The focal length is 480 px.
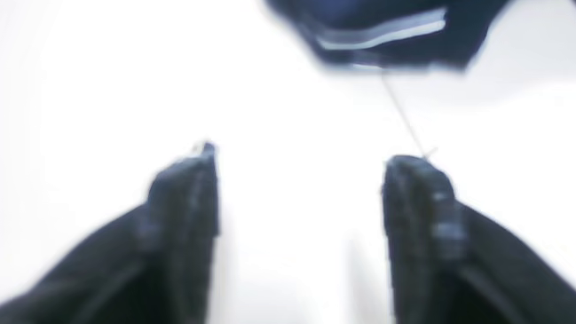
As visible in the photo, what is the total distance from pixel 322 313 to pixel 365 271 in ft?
0.078

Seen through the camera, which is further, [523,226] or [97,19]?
[97,19]

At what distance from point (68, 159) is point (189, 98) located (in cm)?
6.3

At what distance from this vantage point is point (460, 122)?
197mm

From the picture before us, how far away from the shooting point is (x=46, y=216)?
0.221 m

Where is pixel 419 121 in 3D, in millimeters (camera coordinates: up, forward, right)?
(16, 200, 54)

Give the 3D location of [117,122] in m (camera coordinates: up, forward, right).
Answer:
(0.018, 0.230, -0.078)

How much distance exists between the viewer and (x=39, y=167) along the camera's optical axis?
231mm

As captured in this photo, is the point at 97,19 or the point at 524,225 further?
the point at 97,19

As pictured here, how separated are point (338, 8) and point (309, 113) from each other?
4.4 cm

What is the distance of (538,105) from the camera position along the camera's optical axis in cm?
19.3

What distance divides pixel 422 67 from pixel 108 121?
14.3cm

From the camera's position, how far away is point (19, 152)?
23.6 cm

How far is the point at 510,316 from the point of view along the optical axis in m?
0.062

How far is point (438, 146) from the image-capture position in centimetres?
19.5

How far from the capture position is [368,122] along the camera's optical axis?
0.204 meters

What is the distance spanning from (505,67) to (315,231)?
10.3cm

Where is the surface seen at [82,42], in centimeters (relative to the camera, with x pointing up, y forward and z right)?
(5.7, 24.7, -10.0)

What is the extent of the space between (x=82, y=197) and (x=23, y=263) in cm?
3.9

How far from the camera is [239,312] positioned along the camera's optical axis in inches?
7.53
